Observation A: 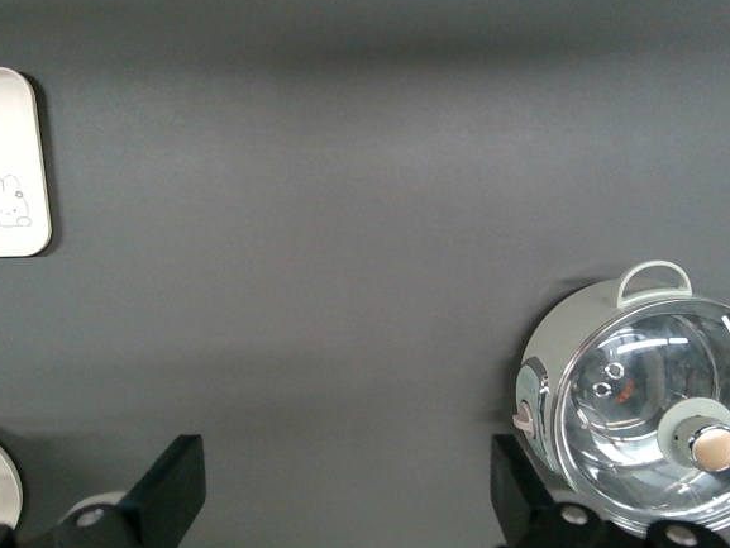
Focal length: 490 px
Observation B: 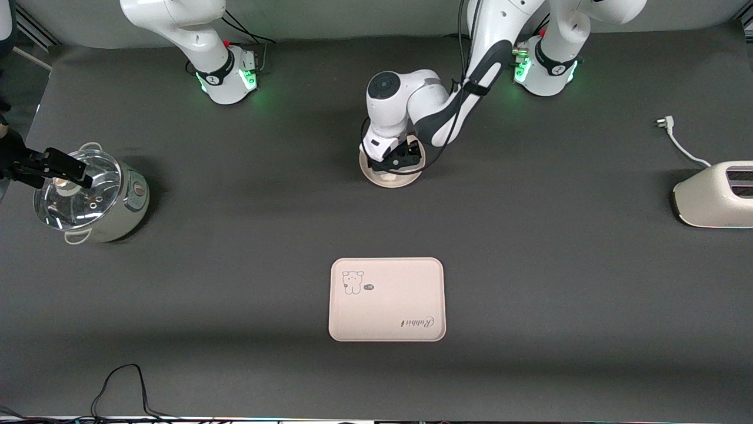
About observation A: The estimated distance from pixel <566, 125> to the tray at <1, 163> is 26.7 inches.
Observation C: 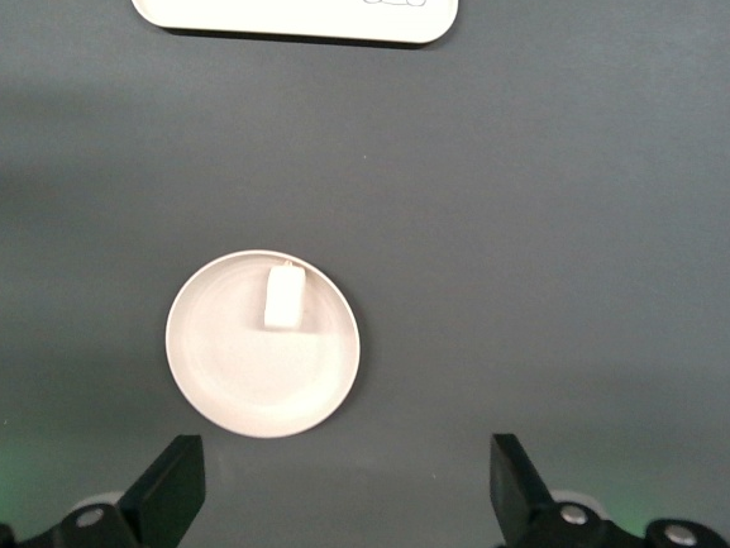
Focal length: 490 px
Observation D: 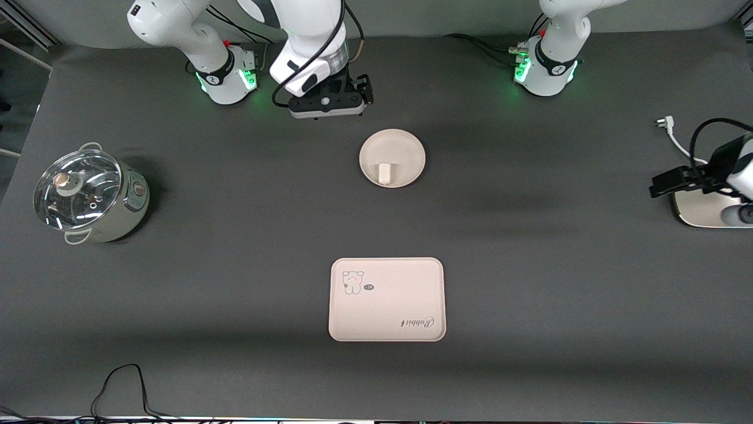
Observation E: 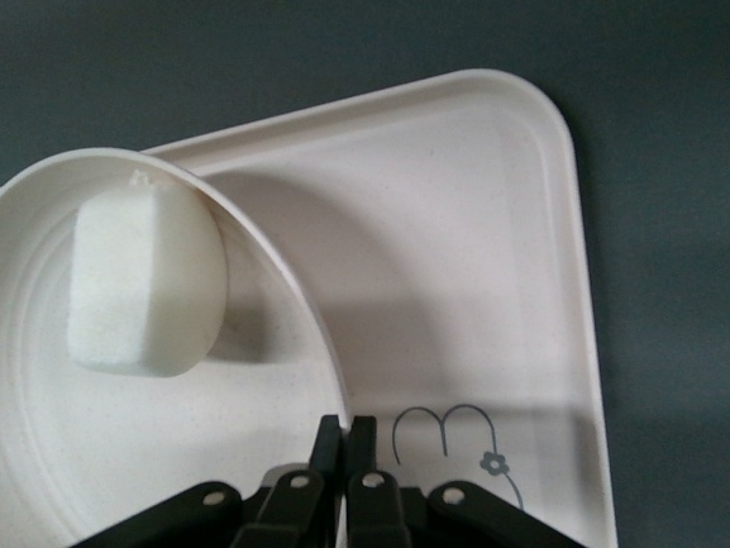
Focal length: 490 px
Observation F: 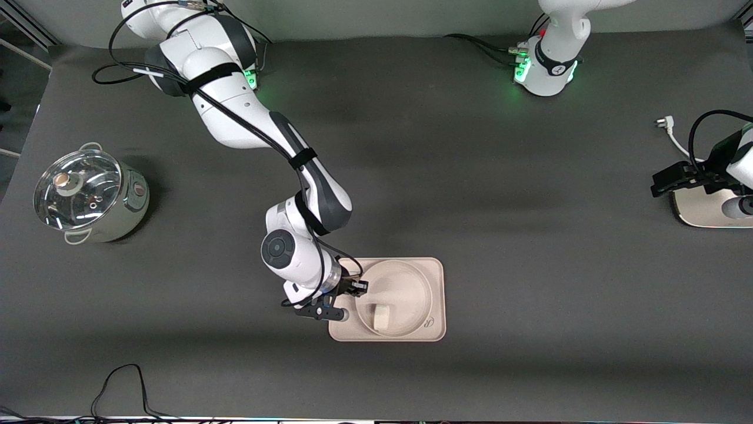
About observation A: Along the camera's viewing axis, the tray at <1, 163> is 23.5 inches out.
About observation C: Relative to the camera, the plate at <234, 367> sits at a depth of 20.6 inches.
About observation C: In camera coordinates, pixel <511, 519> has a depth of 4.9 inches.
